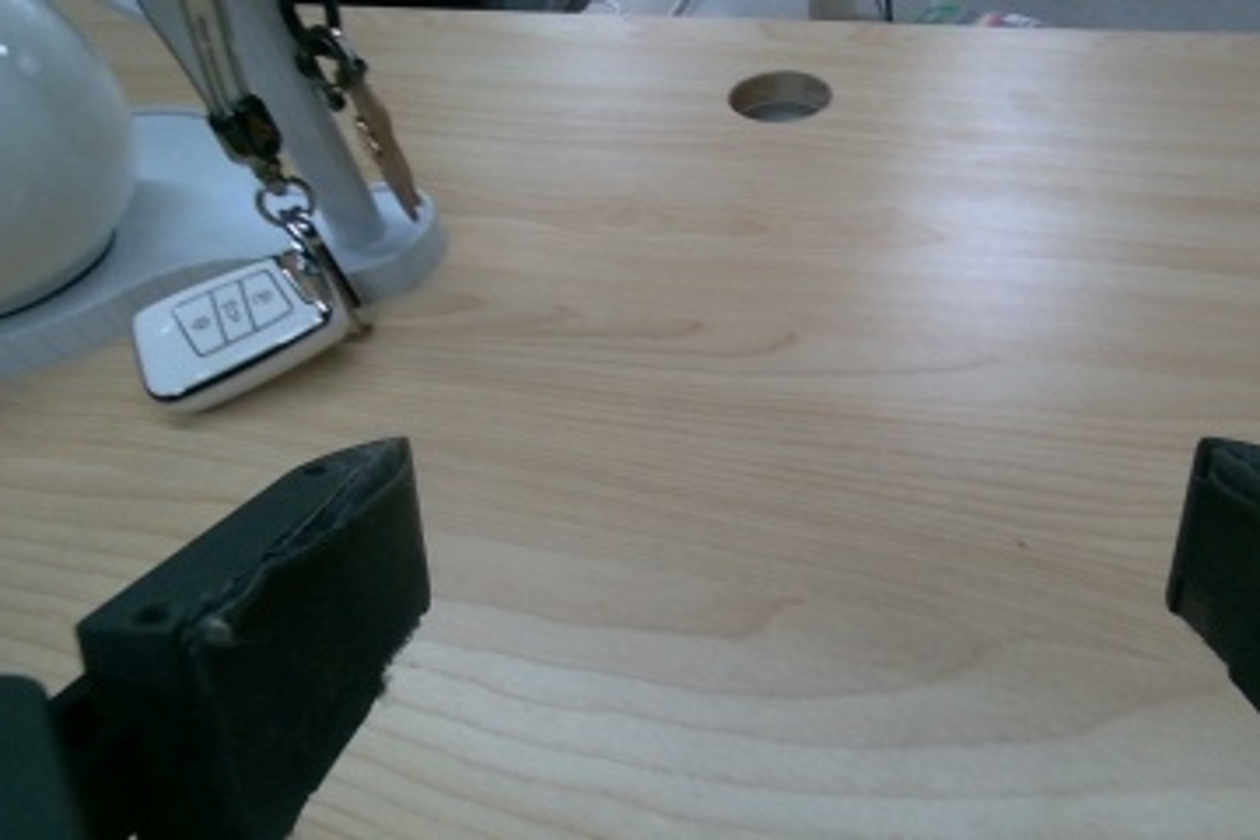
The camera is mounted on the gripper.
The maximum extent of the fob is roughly 2.5 inches.
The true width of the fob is 1.5 inches.
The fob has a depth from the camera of 9.6 inches.
